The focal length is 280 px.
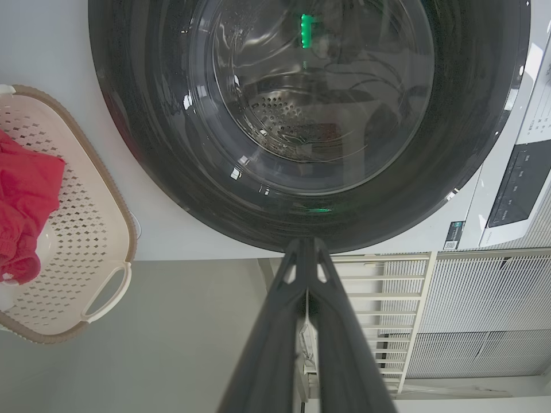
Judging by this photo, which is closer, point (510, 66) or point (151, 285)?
point (510, 66)

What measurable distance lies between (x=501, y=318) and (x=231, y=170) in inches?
81.59

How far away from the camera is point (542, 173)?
388 mm

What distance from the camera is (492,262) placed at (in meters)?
1.390

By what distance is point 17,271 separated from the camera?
36.6 centimetres

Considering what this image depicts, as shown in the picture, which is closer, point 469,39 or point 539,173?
point 469,39

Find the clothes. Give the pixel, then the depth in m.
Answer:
(2, 189), 0.323 m

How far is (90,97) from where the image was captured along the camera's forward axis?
1.285ft

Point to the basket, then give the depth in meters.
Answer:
[105, 253], 0.481 meters

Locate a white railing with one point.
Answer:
(422,295)

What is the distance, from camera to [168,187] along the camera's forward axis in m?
0.412

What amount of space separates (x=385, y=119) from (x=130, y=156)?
14.69 inches

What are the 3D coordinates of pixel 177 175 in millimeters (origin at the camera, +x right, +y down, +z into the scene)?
(-134, -42, 401)

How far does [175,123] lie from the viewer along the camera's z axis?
369mm

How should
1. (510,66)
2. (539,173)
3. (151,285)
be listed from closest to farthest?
(510,66) → (539,173) → (151,285)

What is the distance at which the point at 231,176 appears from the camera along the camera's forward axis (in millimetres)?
417

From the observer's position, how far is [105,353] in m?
0.602

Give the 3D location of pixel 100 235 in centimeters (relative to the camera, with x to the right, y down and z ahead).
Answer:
(-28.5, 4.7, 48.7)

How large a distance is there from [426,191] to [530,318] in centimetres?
201.7

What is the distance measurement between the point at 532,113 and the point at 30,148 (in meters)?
0.678

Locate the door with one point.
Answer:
[306, 115]
